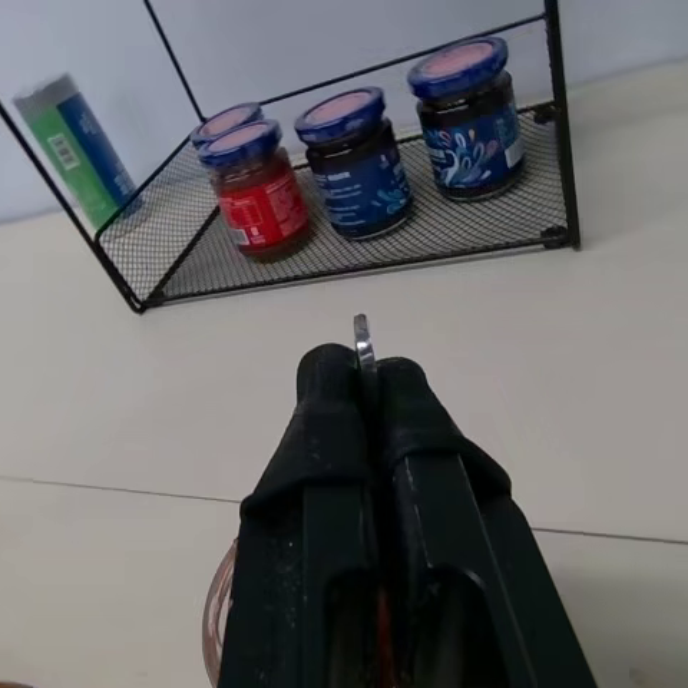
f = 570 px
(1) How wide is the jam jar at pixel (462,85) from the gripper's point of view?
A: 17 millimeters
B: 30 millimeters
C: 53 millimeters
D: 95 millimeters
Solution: C
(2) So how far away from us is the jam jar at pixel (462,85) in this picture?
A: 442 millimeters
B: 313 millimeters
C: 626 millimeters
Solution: B
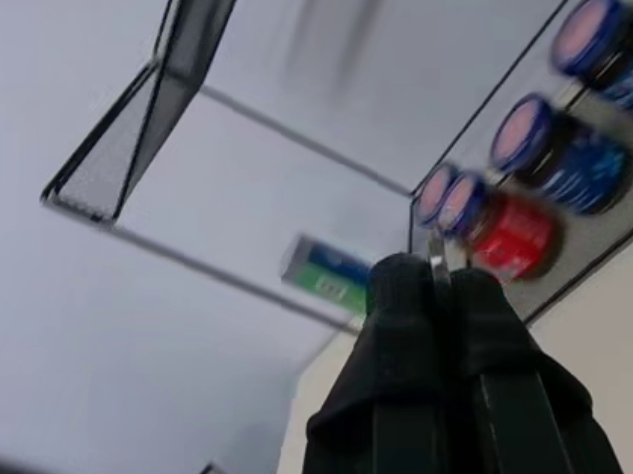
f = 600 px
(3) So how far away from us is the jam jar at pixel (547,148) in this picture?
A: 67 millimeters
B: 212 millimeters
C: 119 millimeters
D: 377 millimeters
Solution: D
